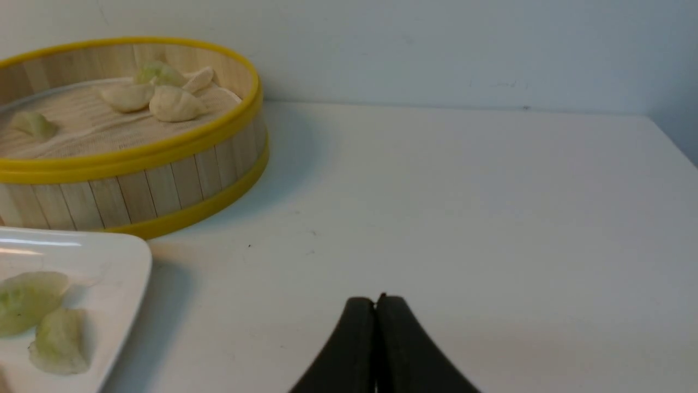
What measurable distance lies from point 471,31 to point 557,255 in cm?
26.6

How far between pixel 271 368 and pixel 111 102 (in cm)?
31.4

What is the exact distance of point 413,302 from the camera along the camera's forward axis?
32.6 cm

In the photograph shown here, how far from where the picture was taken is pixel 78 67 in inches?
20.28

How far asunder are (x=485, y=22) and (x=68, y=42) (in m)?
0.453

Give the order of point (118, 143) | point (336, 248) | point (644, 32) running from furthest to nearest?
point (644, 32)
point (118, 143)
point (336, 248)

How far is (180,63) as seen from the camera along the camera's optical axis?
1.726ft

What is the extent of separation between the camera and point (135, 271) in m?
0.322

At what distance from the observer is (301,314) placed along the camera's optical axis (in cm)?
31.6

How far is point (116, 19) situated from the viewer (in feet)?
1.746

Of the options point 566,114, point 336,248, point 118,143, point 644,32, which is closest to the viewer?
point 336,248

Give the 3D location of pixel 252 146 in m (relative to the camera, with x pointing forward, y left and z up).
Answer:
(0.422, 0.092, 0.051)

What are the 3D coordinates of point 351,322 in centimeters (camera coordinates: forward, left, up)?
(10.0, 0.2, -2.4)

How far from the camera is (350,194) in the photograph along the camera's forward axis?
1.399 ft

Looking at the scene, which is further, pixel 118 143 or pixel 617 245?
pixel 118 143

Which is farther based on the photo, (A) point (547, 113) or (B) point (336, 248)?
(A) point (547, 113)

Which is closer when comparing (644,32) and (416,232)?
(416,232)

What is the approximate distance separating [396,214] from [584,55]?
0.289 m

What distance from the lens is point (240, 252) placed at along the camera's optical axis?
362 mm

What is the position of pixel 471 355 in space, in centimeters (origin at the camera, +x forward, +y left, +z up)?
(29.3, -6.6, -8.9)

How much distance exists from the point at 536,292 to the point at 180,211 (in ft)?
0.870

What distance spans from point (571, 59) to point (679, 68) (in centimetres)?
11.4

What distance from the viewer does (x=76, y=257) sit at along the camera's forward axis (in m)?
0.340
